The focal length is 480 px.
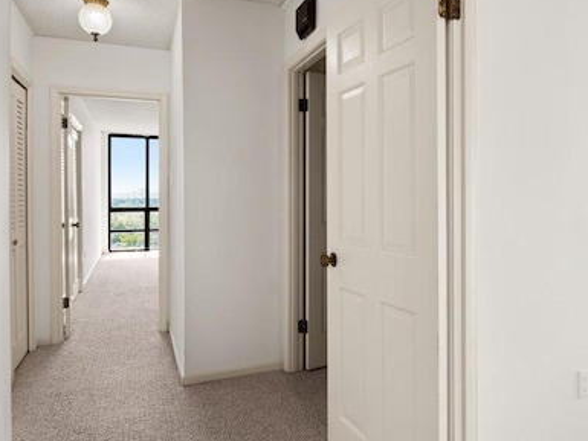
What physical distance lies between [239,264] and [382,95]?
6.20ft

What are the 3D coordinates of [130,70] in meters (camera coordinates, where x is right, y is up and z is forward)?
(-1.42, 1.33, 4.34)

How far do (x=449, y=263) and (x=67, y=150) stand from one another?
437 cm

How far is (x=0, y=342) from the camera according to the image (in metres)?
2.14

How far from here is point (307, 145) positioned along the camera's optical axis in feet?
11.0

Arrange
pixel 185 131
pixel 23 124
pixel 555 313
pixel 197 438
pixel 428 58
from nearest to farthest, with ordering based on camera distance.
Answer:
pixel 428 58 < pixel 555 313 < pixel 197 438 < pixel 185 131 < pixel 23 124

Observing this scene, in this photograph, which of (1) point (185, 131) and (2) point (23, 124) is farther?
(2) point (23, 124)

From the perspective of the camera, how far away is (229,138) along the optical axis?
3.31 m

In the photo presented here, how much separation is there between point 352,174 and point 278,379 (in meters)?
1.78

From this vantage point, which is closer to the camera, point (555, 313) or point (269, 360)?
point (555, 313)

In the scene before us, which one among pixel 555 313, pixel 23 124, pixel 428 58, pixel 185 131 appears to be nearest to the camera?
pixel 428 58

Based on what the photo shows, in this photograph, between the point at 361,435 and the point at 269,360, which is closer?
the point at 361,435

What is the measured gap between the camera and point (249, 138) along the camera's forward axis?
11.0 feet

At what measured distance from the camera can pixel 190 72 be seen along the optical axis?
3196 millimetres

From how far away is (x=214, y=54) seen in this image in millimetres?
3240

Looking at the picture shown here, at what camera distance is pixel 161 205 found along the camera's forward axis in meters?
4.31

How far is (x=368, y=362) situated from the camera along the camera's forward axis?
1.99 metres

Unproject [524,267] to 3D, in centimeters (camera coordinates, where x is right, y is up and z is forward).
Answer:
(88, -18, 177)

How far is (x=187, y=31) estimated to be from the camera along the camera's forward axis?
125 inches

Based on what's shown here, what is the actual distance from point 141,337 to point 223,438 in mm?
2059

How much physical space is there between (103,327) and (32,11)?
2.73m

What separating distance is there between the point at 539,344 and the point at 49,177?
384 cm

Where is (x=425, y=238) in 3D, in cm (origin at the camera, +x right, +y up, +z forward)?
(45, -6, 160)
